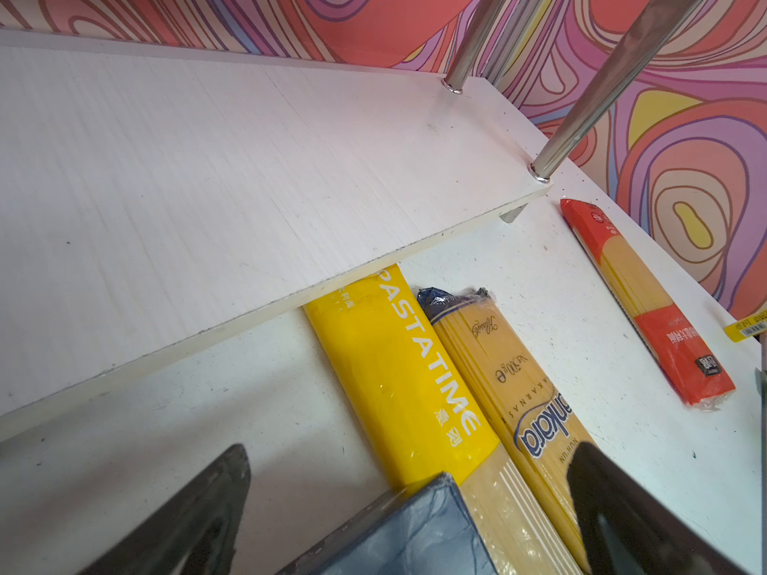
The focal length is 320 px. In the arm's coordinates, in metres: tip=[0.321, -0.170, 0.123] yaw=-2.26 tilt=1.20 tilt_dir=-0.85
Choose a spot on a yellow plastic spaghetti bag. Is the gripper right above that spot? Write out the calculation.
Yellow plastic spaghetti bag: at (419, 412)
Where the gripper would land: (323, 516)
Error right in the picture ~ 0.045 m
Error up in the picture ~ 0.049 m
Picture right, in the arm's axes = (cos(yaw), sin(yaw)) = (cos(-2.26), sin(-2.26)) = (-0.636, -0.772)
Picture up, in the arm's axes = (-sin(yaw), cos(yaw)) = (0.772, -0.636)
Move = error right * picture right + error up * picture up = 0.045 * (-0.636, -0.772) + 0.049 * (0.772, -0.636) = (0.009, -0.066) m
New position = tip + move = (0.321, -0.170) + (0.009, -0.066) = (0.330, -0.236) m
Length of the move = sqrt(0.009**2 + (-0.066)**2) = 0.067 m
Lined up (within 0.02 m)? 0.067 >= 0.02, so no
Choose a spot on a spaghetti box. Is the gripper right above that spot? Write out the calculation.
Spaghetti box: at (415, 534)
Where the gripper would land: (323, 516)
Error right in the picture ~ 0.021 m
Error up in the picture ~ -0.011 m
Picture right, in the arm's axes = (cos(yaw), sin(yaw)) = (cos(-2.26), sin(-2.26)) = (-0.636, -0.772)
Picture up, in the arm's axes = (-sin(yaw), cos(yaw)) = (0.772, -0.636)
Move = error right * picture right + error up * picture up = 0.021 * (-0.636, -0.772) + (-0.011) * (0.772, -0.636) = (-0.022, -0.009) m
New position = tip + move = (0.321, -0.170) + (-0.022, -0.009) = (0.299, -0.179) m
Length of the move = sqrt((-0.022)**2 + (-0.009)**2) = 0.024 m
Lined up (within 0.02 m)? 0.024 >= 0.02, so no
